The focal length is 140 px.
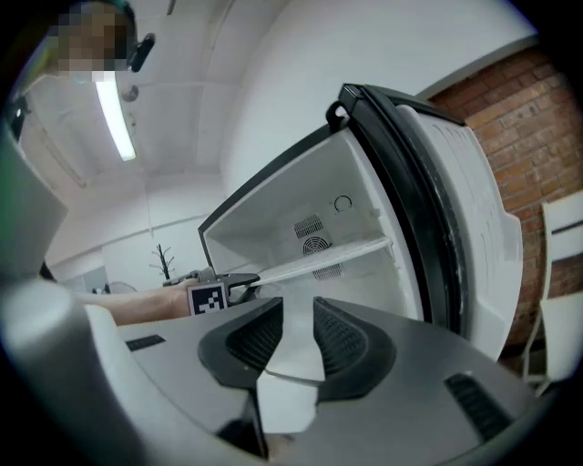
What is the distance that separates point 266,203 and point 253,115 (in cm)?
141.0

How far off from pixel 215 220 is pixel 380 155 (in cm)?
31.5

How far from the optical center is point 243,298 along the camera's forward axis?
23.7cm

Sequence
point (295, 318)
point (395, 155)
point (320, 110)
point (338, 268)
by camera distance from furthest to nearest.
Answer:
point (320, 110) → point (295, 318) → point (338, 268) → point (395, 155)

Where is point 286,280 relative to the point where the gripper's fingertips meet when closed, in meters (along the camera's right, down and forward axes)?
(-0.019, 0.122, 0.367)

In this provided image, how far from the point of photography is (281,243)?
461 mm

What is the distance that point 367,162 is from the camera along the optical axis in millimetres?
142

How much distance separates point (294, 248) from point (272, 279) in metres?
0.19

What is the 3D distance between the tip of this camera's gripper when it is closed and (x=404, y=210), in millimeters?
147

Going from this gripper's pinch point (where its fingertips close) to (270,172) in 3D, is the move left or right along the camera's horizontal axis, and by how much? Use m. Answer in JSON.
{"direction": "left", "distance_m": 0.030}

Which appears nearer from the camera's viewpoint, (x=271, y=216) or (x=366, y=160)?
(x=366, y=160)

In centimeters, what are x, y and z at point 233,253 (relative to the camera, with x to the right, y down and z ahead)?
(-16.9, 6.2, 36.7)

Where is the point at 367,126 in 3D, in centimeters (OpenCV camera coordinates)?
(7.3, -10.4, 10.7)

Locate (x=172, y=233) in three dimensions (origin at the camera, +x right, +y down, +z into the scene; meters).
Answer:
(-2.003, 0.032, 1.855)

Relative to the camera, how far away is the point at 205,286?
0.516 ft

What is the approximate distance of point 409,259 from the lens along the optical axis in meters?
0.13

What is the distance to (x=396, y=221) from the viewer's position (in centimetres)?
13.5

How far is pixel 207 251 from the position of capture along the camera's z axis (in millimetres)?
319

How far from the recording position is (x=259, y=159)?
3.955 ft

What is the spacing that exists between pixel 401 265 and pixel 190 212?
9.191 ft

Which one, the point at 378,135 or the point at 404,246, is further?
the point at 404,246

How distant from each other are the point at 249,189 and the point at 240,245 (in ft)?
0.72

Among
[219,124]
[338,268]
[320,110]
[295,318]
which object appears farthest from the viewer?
[219,124]

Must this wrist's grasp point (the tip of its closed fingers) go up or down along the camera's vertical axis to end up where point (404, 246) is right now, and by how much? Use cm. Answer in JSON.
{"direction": "up", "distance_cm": 3.6}

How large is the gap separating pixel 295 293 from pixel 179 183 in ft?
9.69

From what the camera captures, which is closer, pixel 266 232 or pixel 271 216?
pixel 271 216

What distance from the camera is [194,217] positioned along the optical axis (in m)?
2.12
